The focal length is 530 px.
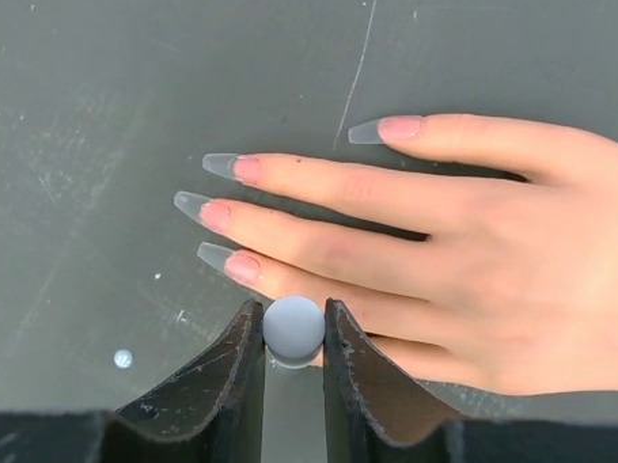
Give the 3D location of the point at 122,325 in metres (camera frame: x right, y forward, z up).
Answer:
(-0.067, 0.191, -0.034)

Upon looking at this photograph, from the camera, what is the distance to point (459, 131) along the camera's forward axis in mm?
170

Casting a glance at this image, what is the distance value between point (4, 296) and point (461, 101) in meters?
0.18

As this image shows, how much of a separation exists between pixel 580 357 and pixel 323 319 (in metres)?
0.08

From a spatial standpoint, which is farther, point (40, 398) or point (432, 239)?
point (40, 398)

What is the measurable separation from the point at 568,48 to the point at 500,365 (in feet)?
0.38

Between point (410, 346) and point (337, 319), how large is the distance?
0.06m

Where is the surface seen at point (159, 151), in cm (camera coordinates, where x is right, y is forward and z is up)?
(-5.4, 19.2, 2.9)

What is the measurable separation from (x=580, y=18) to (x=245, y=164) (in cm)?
13.0

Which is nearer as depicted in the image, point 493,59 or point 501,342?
point 501,342

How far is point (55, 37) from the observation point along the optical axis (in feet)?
0.64

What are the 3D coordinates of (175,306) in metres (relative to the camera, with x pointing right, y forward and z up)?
(-0.048, 0.190, -0.027)

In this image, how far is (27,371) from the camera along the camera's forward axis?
0.19 metres

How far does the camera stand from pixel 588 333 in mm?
153

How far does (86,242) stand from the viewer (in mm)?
192

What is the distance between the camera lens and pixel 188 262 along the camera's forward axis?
0.19m

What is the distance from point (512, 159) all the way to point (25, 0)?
18.2 cm

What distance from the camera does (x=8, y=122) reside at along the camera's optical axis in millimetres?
194

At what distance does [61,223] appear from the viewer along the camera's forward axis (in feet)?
0.63

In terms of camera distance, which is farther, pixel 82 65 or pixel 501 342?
pixel 82 65

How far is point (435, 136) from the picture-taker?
0.564ft
